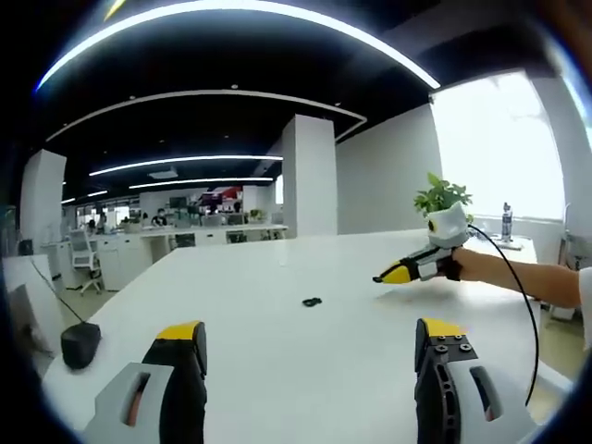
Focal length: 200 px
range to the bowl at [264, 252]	Bowl not found.
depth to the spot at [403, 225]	2.6 meters.
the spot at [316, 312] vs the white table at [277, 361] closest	The white table at [277, 361].
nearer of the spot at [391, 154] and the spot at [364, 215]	The spot at [391, 154].
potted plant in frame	Yes.
